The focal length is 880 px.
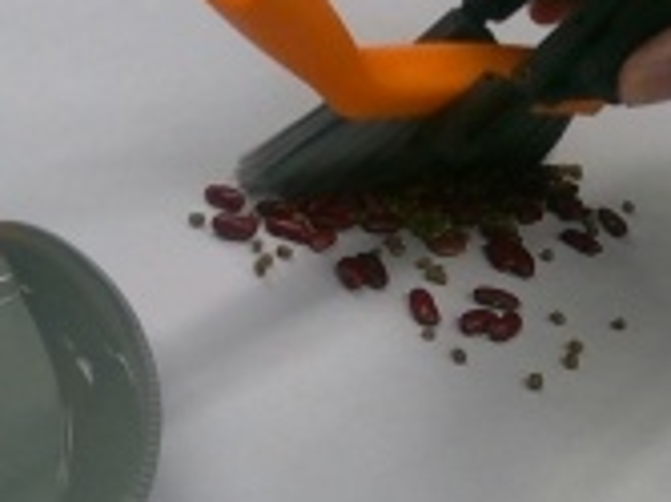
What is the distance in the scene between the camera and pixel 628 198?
15.02 inches

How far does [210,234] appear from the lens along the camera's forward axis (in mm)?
306

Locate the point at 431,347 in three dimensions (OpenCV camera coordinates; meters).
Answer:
(0.030, 0.031, 0.281)

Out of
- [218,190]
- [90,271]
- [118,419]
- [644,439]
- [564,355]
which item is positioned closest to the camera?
[118,419]

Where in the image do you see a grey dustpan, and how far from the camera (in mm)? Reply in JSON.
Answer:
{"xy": [38, 447], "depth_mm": 219}

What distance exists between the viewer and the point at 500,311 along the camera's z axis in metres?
0.300

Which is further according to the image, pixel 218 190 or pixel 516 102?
pixel 218 190

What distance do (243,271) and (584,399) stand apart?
0.117m

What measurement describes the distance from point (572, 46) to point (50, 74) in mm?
229

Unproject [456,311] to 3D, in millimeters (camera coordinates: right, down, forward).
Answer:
(40, 20, 297)

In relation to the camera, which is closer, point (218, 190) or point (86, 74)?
point (218, 190)

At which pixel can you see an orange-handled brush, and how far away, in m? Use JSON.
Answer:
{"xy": [299, 6], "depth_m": 0.229}

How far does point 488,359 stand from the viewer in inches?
11.07

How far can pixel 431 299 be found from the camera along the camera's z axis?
297mm

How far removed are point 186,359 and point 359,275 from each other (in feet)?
0.235

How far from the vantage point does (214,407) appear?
0.243 meters

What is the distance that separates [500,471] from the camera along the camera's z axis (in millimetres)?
244

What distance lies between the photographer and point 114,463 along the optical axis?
19.9 cm

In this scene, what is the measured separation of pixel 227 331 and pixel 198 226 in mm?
54
